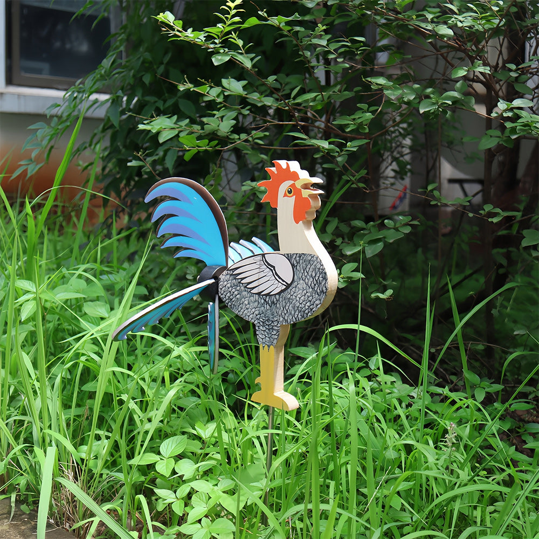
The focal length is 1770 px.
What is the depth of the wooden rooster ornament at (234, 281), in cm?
209.2
